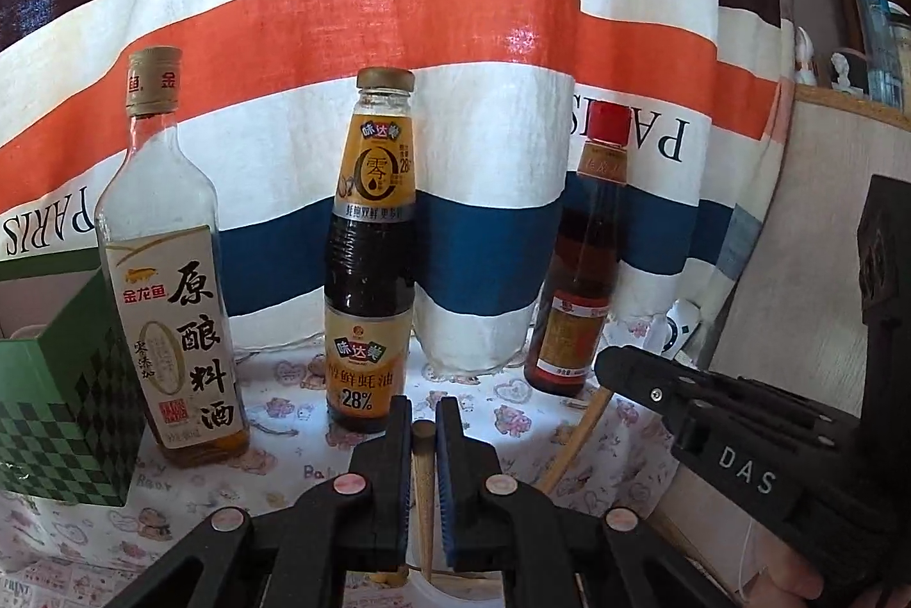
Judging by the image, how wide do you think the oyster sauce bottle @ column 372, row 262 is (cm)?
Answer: Approximately 5.1 cm
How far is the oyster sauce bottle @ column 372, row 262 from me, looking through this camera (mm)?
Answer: Approximately 229 mm
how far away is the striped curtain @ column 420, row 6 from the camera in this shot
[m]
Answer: Approximately 0.177 m
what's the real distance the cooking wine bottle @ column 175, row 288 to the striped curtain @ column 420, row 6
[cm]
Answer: Approximately 20.6 cm
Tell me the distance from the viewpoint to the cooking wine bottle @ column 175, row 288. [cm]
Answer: Approximately 17.7 cm
